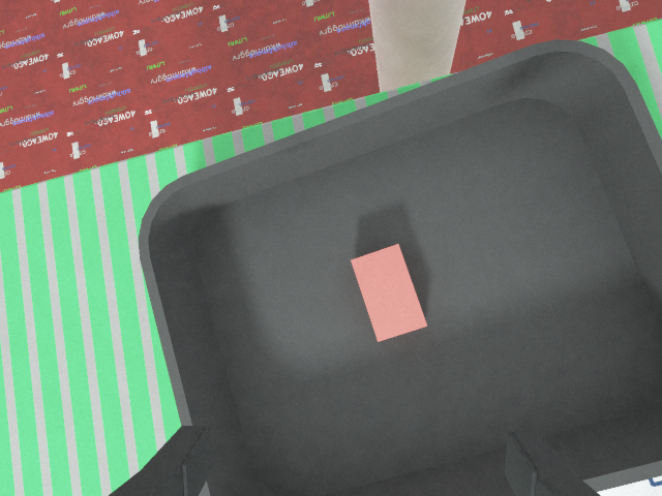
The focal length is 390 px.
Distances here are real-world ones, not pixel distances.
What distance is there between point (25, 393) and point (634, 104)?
36.1 cm

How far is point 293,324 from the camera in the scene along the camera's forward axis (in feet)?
0.715

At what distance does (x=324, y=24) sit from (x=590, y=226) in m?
1.062

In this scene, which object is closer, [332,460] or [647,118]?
[647,118]

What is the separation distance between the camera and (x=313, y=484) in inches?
8.20

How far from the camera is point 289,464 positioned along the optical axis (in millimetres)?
212

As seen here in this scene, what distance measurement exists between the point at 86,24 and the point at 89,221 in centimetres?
128.9

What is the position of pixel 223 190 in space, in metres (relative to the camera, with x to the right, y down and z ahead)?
(-0.057, -0.031, 0.211)

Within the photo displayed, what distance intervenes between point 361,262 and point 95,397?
182mm

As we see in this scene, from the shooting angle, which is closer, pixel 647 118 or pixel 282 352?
pixel 647 118

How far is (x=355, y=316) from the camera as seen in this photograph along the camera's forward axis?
0.212 metres

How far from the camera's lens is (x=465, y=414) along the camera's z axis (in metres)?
0.197

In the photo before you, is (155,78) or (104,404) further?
(155,78)

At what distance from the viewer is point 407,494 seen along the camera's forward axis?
0.180 meters

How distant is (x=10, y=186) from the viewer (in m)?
1.197

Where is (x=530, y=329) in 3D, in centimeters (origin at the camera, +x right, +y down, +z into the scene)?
(10.3, 4.2, 19.5)

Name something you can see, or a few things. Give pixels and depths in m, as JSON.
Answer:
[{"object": "tray", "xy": [504, 276], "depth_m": 0.199}, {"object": "block", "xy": [388, 292], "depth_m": 0.195}]

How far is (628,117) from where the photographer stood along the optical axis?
0.523ft
